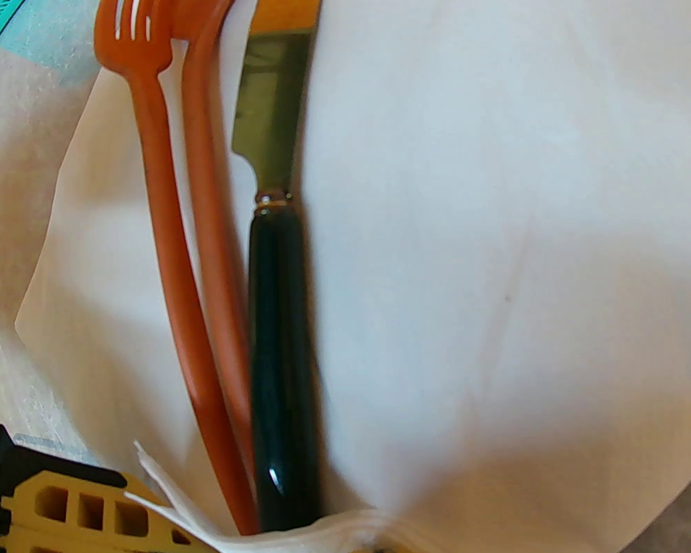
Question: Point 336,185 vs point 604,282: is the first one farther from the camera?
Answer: Yep.

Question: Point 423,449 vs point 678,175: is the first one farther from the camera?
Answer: Yep.

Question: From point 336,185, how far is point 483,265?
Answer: 3.1 cm.

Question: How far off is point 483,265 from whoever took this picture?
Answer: 7.1 cm.

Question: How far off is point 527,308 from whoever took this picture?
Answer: 6.7 cm.

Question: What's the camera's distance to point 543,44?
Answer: 6.3 cm.

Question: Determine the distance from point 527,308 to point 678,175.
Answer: 3.2 cm.

